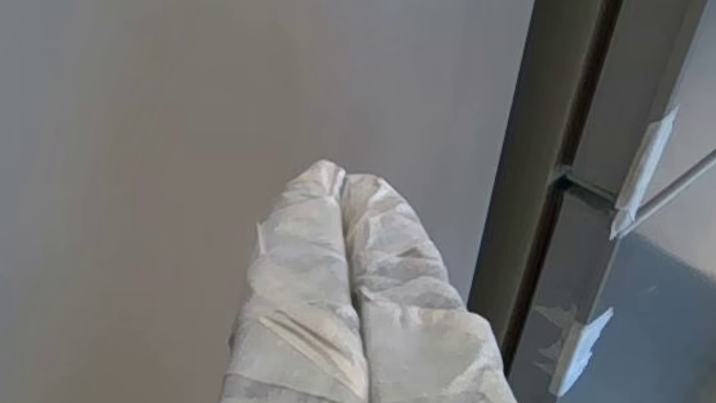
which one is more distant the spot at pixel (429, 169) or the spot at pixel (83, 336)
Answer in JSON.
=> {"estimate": "spot at pixel (429, 169)"}
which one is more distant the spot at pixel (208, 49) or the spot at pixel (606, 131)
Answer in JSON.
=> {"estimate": "spot at pixel (606, 131)"}
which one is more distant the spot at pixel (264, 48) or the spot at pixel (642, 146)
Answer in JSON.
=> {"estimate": "spot at pixel (642, 146)"}
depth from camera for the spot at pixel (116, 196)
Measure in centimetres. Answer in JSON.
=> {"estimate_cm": 35.0}
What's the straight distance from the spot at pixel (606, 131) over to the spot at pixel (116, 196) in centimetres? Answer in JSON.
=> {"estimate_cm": 35.8}
